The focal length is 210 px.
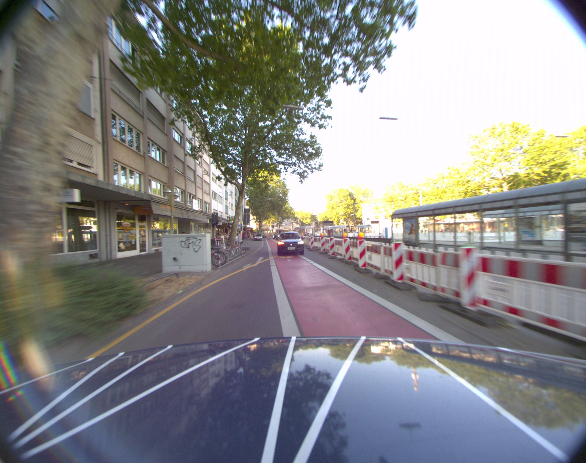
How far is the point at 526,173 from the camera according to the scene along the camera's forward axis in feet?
91.3

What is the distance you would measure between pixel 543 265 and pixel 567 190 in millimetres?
2801

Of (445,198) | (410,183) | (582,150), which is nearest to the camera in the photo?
(582,150)

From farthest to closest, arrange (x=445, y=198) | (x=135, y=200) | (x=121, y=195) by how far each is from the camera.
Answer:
(x=445, y=198)
(x=135, y=200)
(x=121, y=195)

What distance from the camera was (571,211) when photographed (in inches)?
270

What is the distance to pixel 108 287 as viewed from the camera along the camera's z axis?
3.41 m

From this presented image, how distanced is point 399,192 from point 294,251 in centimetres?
5338

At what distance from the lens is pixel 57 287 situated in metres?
2.84

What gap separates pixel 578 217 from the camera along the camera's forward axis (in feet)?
22.1

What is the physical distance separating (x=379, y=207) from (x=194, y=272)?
65.6 meters

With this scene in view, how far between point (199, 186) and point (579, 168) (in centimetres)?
4932

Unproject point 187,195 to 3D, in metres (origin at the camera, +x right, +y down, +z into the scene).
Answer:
(-11.10, -3.99, 21.47)

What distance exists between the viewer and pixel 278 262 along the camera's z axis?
38.4 ft

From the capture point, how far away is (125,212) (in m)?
12.4

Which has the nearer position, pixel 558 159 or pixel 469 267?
pixel 469 267

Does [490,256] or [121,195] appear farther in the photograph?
[490,256]

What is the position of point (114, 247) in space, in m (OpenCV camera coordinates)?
(-10.03, 0.79, 11.46)

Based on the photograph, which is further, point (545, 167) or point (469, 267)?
point (545, 167)

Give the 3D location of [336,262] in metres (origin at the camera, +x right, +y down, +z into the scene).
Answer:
(2.17, 1.48, 10.54)

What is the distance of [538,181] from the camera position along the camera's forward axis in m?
31.1

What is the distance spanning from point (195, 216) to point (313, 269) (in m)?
13.3

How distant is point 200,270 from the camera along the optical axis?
7.94 meters

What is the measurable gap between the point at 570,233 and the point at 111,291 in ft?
42.8
